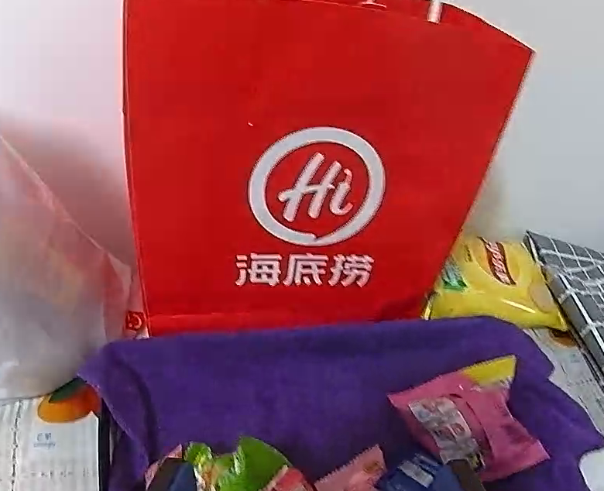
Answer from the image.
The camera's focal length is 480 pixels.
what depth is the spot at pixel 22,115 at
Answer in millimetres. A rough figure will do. 320 millimeters.
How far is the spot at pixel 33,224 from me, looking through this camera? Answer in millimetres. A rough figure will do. 266 millimeters.
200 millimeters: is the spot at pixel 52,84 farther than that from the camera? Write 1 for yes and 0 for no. 1
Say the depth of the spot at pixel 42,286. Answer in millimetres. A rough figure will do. 266 millimeters.
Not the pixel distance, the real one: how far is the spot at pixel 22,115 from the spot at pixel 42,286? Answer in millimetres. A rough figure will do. 152 millimeters.
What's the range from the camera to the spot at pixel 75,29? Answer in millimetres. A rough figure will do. 298 millimeters.
